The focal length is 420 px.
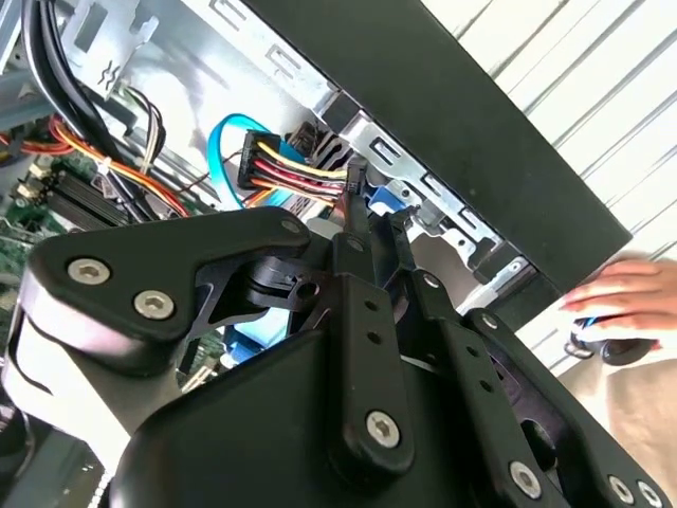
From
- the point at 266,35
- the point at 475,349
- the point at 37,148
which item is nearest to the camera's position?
the point at 475,349

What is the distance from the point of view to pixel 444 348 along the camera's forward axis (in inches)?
3.66

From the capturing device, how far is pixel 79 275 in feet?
0.223

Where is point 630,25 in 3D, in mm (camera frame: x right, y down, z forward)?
(205, -158, 290)

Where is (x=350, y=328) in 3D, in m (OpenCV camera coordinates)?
(0.003, 0.015, 0.081)

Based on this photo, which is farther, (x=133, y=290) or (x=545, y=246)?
(x=545, y=246)

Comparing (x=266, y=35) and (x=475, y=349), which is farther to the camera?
(x=266, y=35)

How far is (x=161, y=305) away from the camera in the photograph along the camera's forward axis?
7.1 cm

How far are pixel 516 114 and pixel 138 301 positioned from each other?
0.446 feet

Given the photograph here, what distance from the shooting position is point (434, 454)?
7.2 centimetres

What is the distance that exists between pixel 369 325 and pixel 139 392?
1.69 inches

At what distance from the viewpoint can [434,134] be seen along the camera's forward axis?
149 millimetres

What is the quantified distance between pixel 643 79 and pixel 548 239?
0.760 feet

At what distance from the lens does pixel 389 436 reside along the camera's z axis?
0.207ft

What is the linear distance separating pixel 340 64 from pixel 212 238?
0.260 ft

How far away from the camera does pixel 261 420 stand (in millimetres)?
63

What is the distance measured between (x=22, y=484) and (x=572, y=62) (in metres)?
0.531

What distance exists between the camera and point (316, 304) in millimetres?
113

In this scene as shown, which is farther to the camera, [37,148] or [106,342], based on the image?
[37,148]

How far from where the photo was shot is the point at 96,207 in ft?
1.045

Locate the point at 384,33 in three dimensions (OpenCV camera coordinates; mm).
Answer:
(15, -70, 133)

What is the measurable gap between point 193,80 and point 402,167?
0.692 ft

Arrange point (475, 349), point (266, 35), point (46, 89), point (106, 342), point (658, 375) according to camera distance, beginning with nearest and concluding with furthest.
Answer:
point (106, 342) < point (475, 349) < point (266, 35) < point (46, 89) < point (658, 375)
